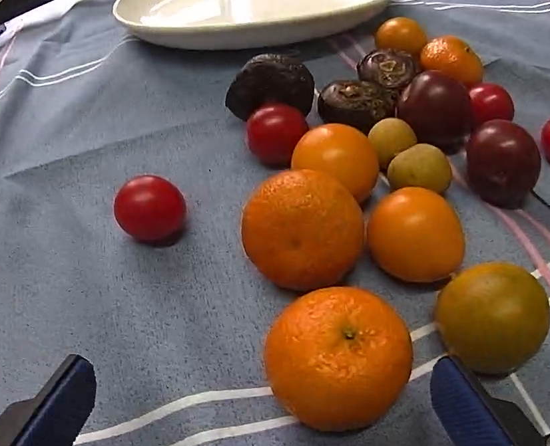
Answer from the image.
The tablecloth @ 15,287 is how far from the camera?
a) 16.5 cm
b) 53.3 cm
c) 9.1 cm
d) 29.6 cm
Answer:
a
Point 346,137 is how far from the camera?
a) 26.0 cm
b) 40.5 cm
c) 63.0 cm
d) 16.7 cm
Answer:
d
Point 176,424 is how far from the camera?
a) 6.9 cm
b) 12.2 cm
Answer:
b
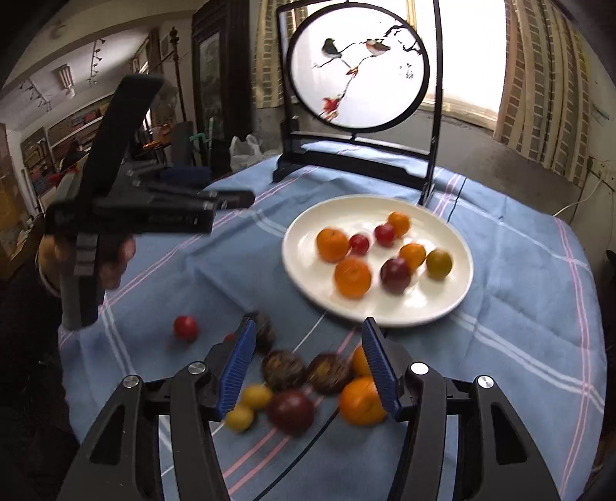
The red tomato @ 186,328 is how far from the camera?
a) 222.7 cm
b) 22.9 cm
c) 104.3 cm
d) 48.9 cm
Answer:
b
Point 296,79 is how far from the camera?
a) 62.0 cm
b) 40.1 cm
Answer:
b
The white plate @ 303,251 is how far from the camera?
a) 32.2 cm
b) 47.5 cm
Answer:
a
